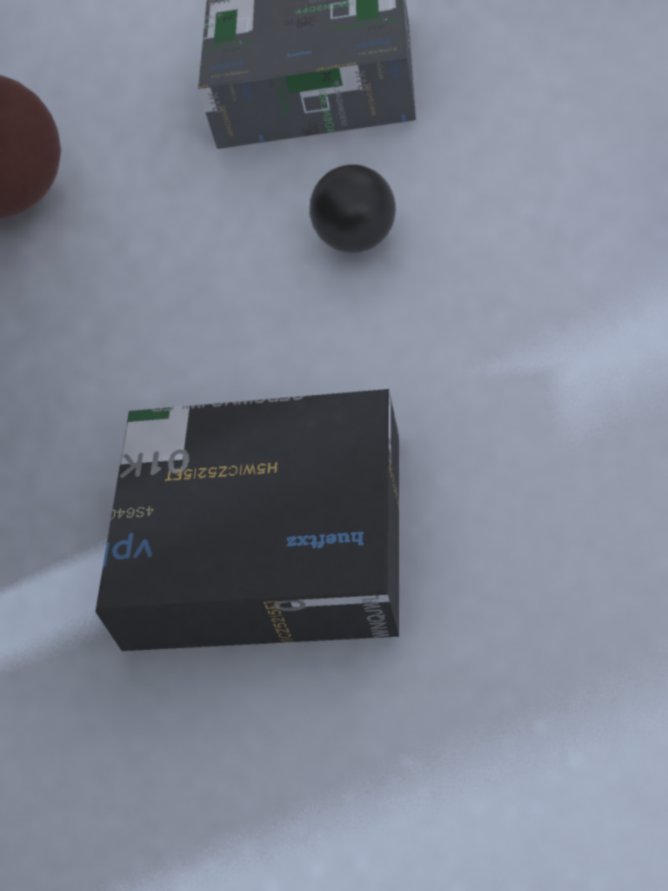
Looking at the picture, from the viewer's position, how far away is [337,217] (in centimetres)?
43.1

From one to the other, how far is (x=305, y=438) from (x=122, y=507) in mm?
59

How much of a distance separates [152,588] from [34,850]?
0.078 metres

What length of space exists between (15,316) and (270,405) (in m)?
0.136

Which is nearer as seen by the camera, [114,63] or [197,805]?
[197,805]

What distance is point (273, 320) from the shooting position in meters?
0.441

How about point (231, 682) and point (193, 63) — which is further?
point (193, 63)

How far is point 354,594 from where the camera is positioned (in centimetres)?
33.7

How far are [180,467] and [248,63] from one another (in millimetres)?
192

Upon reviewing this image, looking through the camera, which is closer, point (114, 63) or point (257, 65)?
point (257, 65)

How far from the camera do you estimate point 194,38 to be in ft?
1.817

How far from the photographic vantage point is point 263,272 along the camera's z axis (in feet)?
1.497

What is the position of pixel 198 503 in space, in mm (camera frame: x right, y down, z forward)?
(-40, 17, 365)

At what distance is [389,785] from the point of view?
1.083 feet

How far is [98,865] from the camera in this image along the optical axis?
33.1 cm

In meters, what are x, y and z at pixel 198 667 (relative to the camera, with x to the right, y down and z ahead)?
(-0.040, 0.066, 0.362)

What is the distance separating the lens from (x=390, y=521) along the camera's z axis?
0.355 m

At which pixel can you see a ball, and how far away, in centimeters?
(352, 208), 42.9 centimeters
